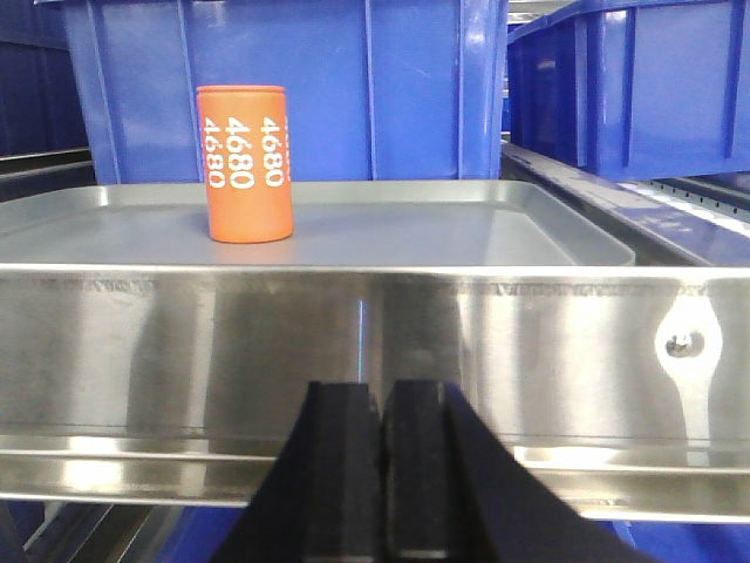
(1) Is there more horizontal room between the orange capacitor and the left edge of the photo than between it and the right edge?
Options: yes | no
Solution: no
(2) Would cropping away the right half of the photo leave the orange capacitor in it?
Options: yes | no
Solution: yes
